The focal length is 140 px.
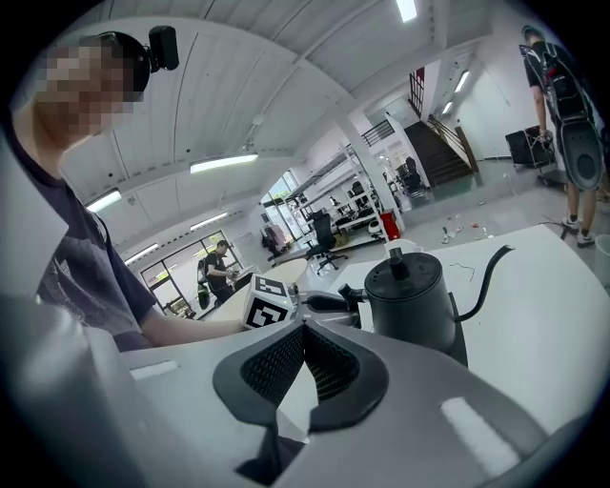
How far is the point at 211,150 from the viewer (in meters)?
1.838

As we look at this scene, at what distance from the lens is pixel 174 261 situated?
3.855 m

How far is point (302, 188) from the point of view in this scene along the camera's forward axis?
10.932ft

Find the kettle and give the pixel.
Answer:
(416, 306)

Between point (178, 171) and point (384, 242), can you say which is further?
point (384, 242)

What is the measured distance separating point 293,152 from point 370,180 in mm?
2023

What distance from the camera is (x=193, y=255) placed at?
421.1cm

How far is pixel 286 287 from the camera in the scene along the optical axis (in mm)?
249

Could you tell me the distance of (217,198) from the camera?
11.655 ft

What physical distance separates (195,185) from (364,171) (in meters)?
3.474

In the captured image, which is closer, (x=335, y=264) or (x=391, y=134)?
(x=335, y=264)

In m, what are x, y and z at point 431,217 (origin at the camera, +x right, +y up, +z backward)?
(2.467, 0.576, -2.258)

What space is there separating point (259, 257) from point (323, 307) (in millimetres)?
5002

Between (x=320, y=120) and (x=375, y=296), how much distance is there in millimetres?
3587

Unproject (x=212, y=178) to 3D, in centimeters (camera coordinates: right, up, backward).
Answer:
(-196.7, 145.5, -258.1)

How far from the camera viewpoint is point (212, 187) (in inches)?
113.00

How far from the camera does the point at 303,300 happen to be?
26.8 cm

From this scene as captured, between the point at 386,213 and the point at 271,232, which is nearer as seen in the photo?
the point at 386,213
